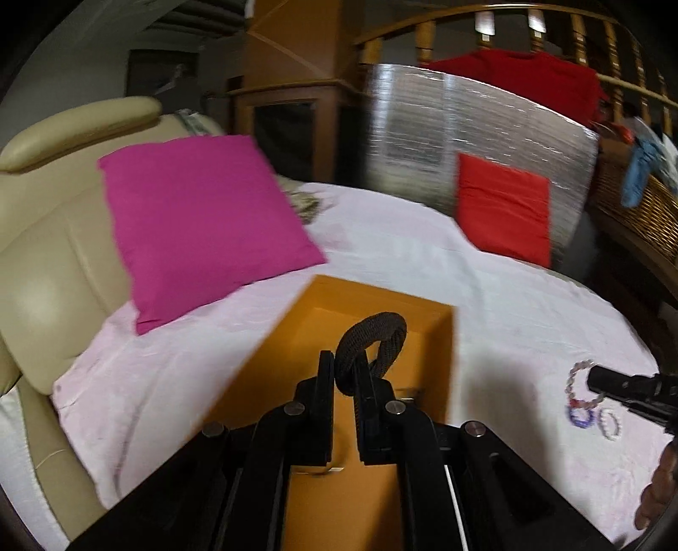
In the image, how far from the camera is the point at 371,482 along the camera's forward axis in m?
0.189

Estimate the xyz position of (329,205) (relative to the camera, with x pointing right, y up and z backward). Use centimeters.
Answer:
(-2.1, 21.7, -63.1)

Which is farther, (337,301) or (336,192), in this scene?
(336,192)

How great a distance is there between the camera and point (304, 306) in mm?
350

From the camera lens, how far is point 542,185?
2.345 ft

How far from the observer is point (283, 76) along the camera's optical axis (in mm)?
667

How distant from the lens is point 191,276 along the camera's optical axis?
0.356 meters

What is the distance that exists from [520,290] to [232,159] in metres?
0.675

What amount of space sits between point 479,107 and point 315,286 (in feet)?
3.070

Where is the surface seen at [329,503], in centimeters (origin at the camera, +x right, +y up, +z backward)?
(-0.8, -18.4, -17.2)

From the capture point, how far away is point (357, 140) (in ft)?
3.045

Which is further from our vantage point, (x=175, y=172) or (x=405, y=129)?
(x=405, y=129)

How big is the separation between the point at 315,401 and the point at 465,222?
2.778ft

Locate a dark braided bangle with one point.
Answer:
(373,343)

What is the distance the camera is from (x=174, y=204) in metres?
0.347

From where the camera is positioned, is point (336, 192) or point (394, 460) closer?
point (394, 460)

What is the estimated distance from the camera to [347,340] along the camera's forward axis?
11.3 cm

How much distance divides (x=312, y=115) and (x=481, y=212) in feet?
2.162
